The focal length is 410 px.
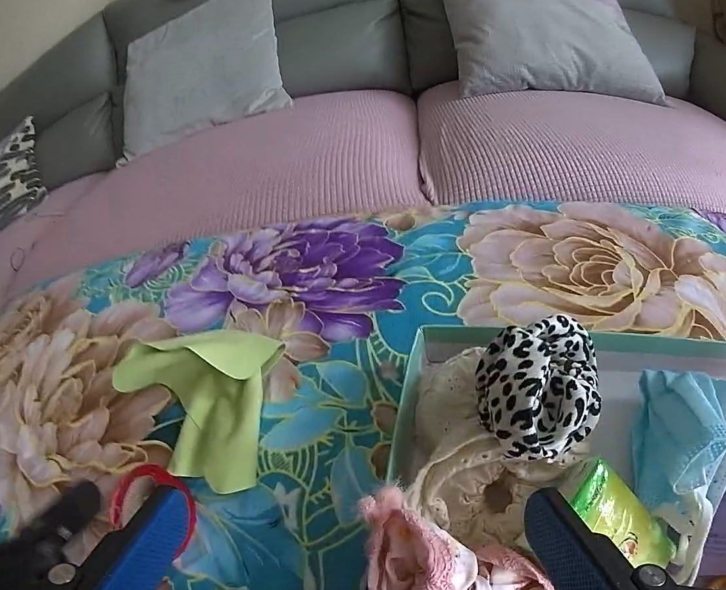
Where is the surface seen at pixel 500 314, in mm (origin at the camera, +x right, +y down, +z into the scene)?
(89, 10, 254)

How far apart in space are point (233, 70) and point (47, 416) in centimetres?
71.8

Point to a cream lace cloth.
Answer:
(450, 465)

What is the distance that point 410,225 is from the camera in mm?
346

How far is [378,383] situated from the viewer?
23.2 centimetres

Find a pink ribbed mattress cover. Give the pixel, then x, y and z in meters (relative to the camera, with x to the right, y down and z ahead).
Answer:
(346, 162), at (-0.020, -0.166, 0.487)

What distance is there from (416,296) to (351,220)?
0.124 m

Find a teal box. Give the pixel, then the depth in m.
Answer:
[675, 346], 0.178 m

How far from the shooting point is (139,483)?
0.193 m

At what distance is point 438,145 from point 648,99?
17.72 inches

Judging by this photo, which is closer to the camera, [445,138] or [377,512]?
[377,512]

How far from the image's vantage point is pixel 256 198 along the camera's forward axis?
17.82 inches

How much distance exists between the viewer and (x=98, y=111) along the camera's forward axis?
2.962ft

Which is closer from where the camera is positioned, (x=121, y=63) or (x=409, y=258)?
(x=409, y=258)

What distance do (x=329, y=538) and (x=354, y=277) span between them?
0.187 metres

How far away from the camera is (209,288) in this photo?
33.4 centimetres

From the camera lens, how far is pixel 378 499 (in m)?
0.135

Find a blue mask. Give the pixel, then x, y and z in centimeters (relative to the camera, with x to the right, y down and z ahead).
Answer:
(682, 424), at (13.5, 4.6, 12.4)

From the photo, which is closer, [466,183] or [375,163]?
[466,183]

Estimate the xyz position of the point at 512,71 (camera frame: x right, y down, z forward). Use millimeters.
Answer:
(254, -398, 592)

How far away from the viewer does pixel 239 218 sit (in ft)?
1.396

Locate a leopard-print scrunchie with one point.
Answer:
[540, 389]
